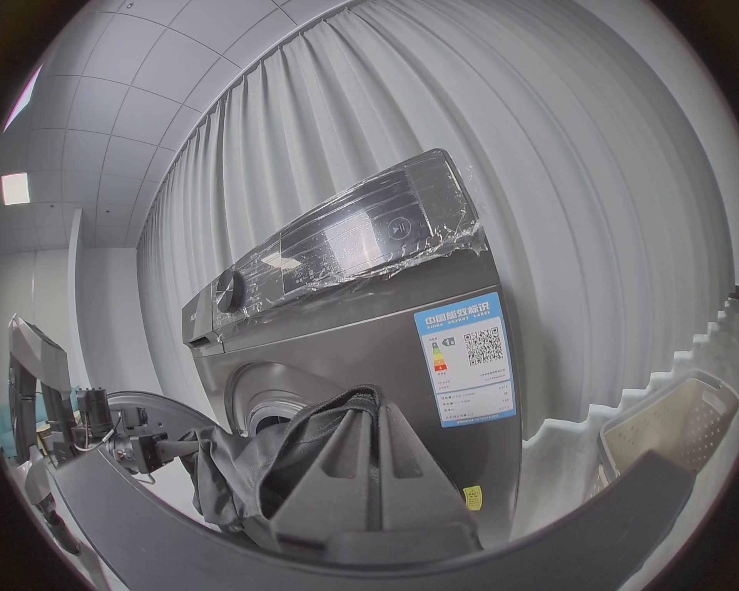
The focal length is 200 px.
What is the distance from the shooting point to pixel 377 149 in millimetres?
702

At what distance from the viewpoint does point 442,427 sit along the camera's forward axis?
0.157 meters

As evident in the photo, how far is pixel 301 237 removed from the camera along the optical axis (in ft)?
0.636

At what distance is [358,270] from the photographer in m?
0.160

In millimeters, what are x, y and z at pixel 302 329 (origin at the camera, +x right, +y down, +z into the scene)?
(-70, 36, 200)

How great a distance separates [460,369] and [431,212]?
4.91 inches

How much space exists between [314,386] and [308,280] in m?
0.125

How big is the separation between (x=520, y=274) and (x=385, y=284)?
0.626 metres

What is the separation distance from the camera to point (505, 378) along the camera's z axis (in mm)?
134

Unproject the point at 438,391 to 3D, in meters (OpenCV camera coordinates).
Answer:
(0.058, 0.082, 0.155)

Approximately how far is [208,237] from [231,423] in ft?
4.180

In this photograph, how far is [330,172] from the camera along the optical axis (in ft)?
2.703

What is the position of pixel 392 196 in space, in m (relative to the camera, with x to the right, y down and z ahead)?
(0.018, -0.081, 0.154)

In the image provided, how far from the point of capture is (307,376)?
8.42 inches

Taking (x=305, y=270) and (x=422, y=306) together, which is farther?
(x=305, y=270)

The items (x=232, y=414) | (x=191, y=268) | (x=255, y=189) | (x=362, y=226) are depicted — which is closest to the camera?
(x=362, y=226)

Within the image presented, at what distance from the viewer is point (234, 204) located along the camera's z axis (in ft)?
3.202

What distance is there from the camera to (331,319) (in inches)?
7.27

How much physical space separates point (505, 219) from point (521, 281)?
21.5 centimetres

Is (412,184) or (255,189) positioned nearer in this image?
(412,184)

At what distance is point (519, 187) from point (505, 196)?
0.058 meters

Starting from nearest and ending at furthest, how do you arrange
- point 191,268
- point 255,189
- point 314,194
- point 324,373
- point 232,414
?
point 324,373, point 232,414, point 314,194, point 255,189, point 191,268

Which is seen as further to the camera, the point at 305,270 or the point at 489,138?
the point at 489,138
